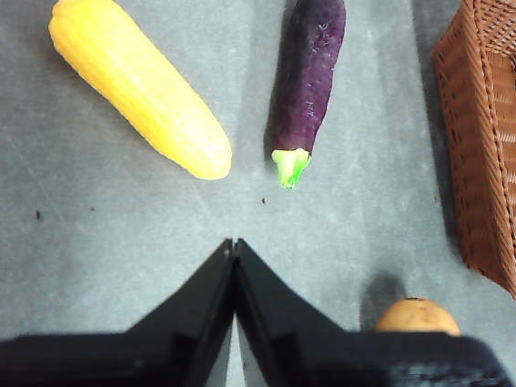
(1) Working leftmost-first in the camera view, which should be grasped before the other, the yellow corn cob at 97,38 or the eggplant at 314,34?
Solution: The yellow corn cob
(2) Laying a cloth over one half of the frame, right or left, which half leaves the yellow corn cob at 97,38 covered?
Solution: Left
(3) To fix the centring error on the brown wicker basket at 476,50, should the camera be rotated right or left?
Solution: Right
